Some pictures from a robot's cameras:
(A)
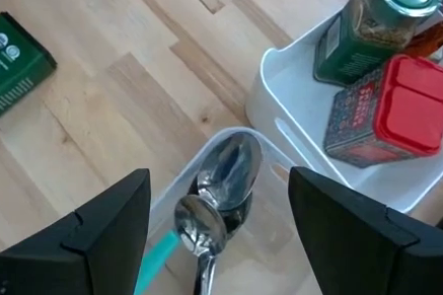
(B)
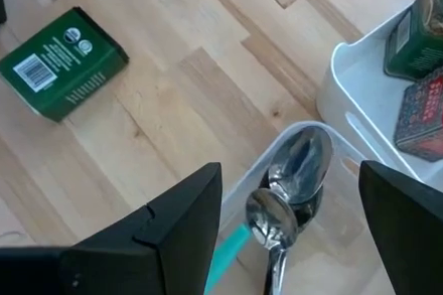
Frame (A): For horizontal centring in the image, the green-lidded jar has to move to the left.
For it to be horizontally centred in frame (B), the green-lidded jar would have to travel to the left.
